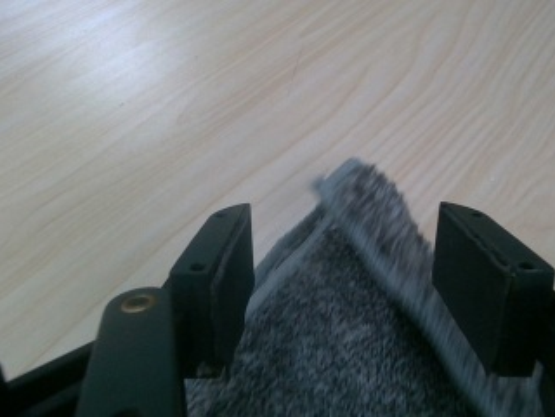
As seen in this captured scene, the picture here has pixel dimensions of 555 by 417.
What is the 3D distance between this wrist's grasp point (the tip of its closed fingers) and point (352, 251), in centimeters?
5.5

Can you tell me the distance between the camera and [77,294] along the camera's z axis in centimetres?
16.0

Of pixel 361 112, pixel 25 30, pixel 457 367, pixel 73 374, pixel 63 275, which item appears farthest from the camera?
pixel 25 30

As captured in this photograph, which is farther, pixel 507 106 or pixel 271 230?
pixel 507 106

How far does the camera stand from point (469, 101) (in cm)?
21.6

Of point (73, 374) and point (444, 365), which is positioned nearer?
point (73, 374)

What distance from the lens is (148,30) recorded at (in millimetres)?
238

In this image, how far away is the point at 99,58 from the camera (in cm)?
22.5

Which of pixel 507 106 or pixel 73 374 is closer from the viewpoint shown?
pixel 73 374

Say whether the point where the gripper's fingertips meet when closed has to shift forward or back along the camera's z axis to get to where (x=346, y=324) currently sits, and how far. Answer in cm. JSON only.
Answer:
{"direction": "forward", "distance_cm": 3.1}

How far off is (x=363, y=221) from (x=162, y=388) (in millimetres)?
128

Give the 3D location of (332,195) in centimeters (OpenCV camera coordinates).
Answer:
(2.7, -0.6, 17.9)

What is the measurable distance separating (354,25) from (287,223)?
0.153m

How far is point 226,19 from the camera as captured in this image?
24.4cm

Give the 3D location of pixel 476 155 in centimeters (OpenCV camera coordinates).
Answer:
(10.9, -2.9, 19.7)

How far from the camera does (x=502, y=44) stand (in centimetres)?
24.1

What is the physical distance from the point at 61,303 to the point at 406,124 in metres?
0.187

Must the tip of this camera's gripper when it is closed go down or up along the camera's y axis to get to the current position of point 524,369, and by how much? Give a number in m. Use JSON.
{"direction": "down", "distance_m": 0.024}

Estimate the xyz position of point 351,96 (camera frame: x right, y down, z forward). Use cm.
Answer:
(4.3, -6.5, 21.5)

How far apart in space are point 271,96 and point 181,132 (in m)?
0.054

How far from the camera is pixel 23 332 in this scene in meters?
0.153

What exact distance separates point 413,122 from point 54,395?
19.9cm

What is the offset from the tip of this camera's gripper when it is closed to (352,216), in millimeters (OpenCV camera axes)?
(15, -4, 56)

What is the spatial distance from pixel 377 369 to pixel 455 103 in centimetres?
16.2

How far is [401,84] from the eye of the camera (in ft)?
0.725

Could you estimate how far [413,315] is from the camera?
0.144 meters

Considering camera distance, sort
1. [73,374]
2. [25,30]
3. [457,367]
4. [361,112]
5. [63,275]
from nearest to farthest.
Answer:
[73,374], [457,367], [63,275], [361,112], [25,30]
